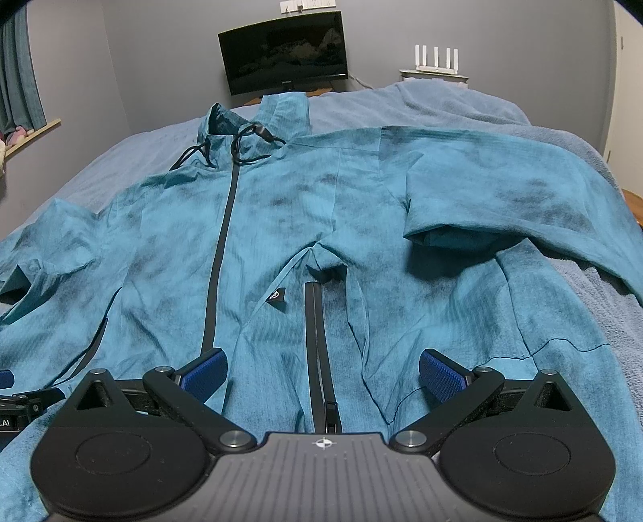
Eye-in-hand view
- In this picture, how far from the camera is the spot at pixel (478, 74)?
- 1.692 m
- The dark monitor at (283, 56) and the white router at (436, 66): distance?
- 1.138 m
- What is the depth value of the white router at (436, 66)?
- 1.722 m
